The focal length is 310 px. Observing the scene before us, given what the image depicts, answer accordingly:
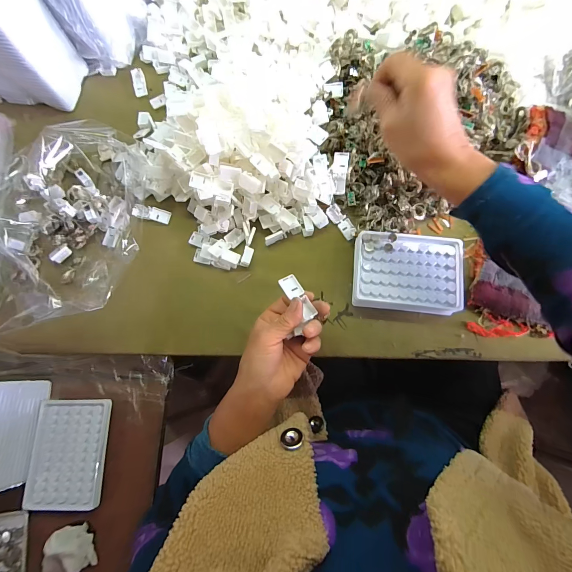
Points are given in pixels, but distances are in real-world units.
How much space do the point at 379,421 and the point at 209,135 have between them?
448 mm

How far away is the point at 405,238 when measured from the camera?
0.399 m

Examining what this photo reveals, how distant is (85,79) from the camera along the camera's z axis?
52.8 cm

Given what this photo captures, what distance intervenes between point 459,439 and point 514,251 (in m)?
0.295

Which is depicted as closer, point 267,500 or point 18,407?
point 267,500

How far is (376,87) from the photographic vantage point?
12.05 inches

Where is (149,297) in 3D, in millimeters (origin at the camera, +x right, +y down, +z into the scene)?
(-186, 16, 415)

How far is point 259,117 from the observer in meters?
0.352

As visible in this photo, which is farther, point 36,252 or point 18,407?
point 36,252

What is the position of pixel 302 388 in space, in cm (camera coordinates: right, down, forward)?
(2.6, 16.3, 48.4)

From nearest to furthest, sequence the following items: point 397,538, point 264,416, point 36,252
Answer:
point 397,538
point 264,416
point 36,252

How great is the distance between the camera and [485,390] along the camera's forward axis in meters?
0.502

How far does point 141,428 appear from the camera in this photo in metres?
0.420

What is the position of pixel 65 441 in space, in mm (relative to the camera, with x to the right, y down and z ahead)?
(-295, 208, 408)

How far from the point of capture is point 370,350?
397mm

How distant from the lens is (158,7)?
1.667ft

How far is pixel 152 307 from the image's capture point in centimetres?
41.5

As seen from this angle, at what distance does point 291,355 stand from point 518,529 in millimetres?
235

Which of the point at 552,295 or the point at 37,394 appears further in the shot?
the point at 37,394

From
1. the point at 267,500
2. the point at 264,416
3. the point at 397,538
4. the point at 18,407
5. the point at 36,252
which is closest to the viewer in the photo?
the point at 397,538

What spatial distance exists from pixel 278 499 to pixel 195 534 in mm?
73

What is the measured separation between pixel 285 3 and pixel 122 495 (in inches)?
30.00

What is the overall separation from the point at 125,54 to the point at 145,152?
215 mm
